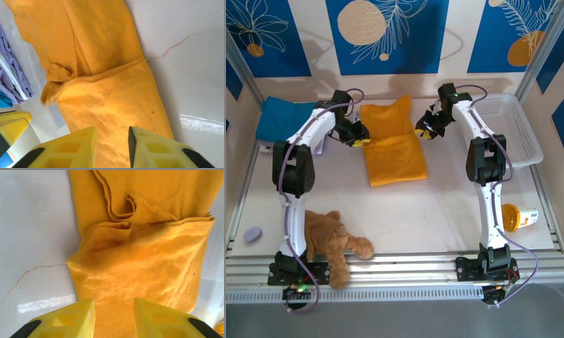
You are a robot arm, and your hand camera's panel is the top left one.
How far is the fingertip position from the lilac t-shirt near (16, 75)? No need to be exact. Use a full sentence.
The separation between the fingertips and the lilac t-shirt near (16, 75) measures 388 millimetres.
